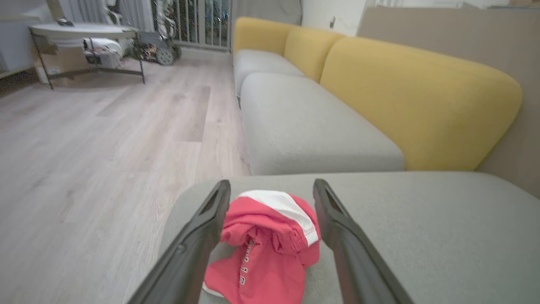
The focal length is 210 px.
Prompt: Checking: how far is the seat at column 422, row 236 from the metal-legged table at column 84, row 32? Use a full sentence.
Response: The Euclidean distance from the seat at column 422, row 236 to the metal-legged table at column 84, row 32 measures 241 cm.

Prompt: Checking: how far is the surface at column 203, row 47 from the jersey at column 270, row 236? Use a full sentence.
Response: The Euclidean distance from the surface at column 203, row 47 to the jersey at column 270, row 236 measures 392 cm.

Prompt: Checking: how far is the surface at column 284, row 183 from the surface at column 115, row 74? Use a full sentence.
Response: The Euclidean distance from the surface at column 284, row 183 to the surface at column 115, row 74 measures 250 cm.

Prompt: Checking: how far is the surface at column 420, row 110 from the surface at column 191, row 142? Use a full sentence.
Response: The Euclidean distance from the surface at column 420, row 110 to the surface at column 191, row 142 measures 117 cm.

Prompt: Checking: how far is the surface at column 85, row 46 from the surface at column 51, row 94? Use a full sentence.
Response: The Euclidean distance from the surface at column 85, row 46 to the surface at column 51, row 94 measures 79 cm.

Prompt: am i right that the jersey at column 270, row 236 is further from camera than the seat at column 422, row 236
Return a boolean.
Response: False

